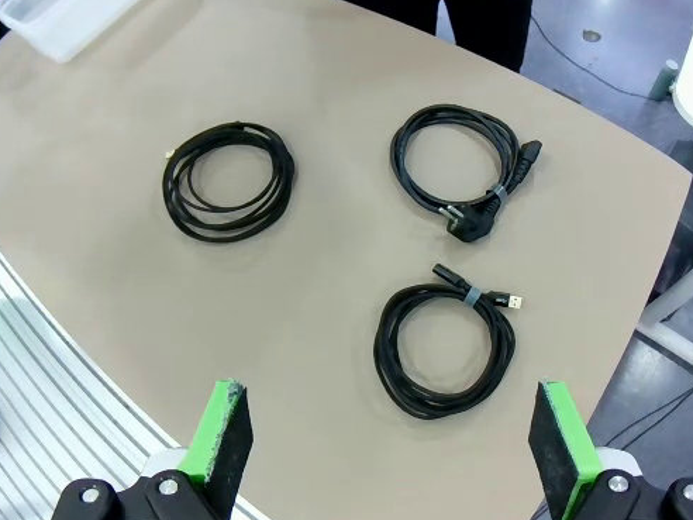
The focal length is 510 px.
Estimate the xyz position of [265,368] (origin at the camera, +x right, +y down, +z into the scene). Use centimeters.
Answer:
(-8.2, 10.9, 49.9)

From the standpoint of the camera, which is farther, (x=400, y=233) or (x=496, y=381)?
(x=400, y=233)

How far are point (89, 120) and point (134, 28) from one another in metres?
0.196

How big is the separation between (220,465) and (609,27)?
7.580 feet

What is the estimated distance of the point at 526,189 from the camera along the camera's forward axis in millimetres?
546

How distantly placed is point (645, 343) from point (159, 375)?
52.93 inches

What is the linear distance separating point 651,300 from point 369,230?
1.127 metres

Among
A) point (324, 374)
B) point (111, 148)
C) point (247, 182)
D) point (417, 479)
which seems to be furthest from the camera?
point (111, 148)

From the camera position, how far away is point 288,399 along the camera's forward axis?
19.06 inches

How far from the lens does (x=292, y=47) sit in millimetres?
673

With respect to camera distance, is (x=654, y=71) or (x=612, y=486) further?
(x=654, y=71)

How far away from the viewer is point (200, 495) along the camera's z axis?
0.091 m

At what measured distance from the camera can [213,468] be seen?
0.100m

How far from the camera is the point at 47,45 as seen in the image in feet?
2.204

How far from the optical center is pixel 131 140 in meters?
0.640

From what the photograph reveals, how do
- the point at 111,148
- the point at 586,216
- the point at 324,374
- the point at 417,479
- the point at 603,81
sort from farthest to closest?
the point at 603,81
the point at 111,148
the point at 586,216
the point at 324,374
the point at 417,479

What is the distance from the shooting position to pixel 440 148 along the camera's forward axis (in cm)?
57.8

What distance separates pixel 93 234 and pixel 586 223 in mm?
591

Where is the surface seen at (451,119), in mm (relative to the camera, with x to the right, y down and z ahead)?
(126, -171, 589)

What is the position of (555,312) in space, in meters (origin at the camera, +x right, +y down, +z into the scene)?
(0.214, 0.053, 0.488)

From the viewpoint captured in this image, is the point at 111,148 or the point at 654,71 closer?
the point at 111,148

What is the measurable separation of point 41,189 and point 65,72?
237 mm

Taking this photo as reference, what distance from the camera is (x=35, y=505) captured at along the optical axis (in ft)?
1.963
